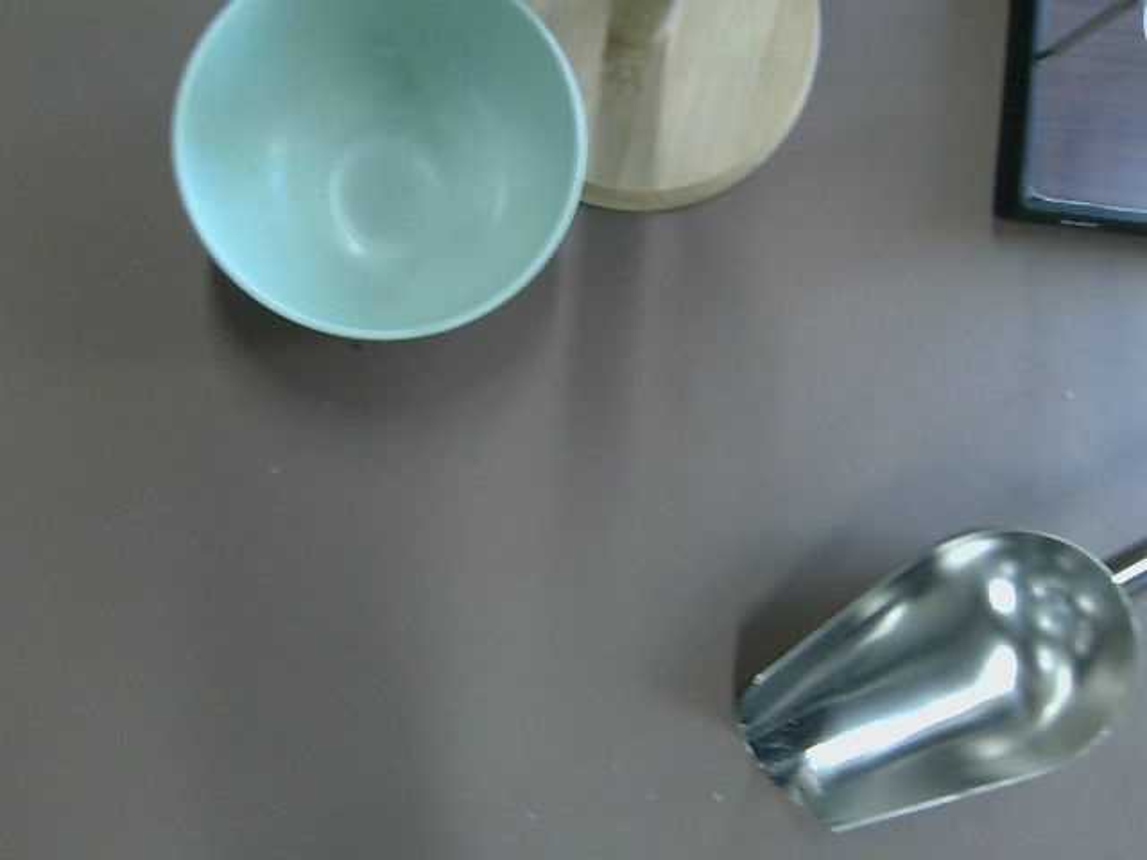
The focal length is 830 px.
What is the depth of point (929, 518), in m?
0.348
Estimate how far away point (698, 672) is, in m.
0.337
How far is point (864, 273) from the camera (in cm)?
34.9
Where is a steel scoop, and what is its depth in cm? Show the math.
Position in the image: (981, 667)
Endpoints: (918, 561), (987, 787)
Apparent size = sqrt((987 - 918)^2 + (787 - 561)^2) = 236 px
Physical size ≈ 9.2 cm
Distance from the camera = focal length * physical size / apparent size = 830 * 9.2 / 236 = 32.4 cm
